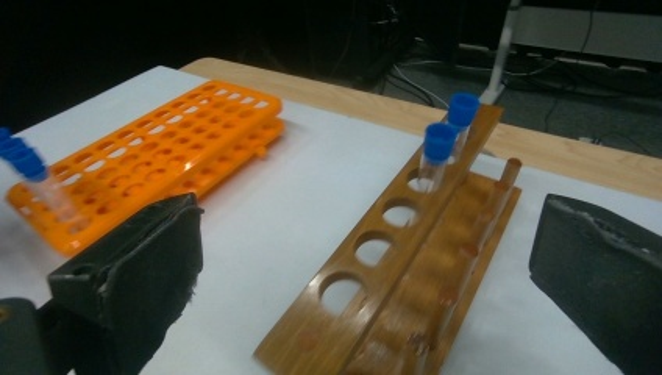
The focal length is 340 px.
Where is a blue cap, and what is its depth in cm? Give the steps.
Position in the image: (466, 103)
Edges: (463, 92), (463, 125)
Apparent size = 125 - 92 = 33 px
Real size ≈ 1.9 cm
Depth = focal length · real size / apparent size = 340 · 1.9 / 33 = 19.6 cm
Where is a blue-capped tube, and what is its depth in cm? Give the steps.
Position in the image: (439, 133)
Edges: (422, 155), (447, 160)
Apparent size = √((447 - 422)² + (160 - 155)²) = 25 px
Real size ≈ 1.3 cm
Depth = focal length · real size / apparent size = 340 · 1.3 / 25 = 17.7 cm
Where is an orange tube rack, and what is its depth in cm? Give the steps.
Position in the image: (169, 157)
Edges: (36, 229), (278, 99)
Apparent size = √((278 - 36)² + (229 - 99)²) = 275 px
Real size ≈ 24.2 cm
Depth = focal length · real size / apparent size = 340 · 24.2 / 275 = 29.9 cm
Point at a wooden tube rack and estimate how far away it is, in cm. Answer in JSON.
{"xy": [389, 336], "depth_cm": 21.0}
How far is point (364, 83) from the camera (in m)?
1.741
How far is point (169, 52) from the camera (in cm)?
129.1
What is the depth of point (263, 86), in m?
0.552
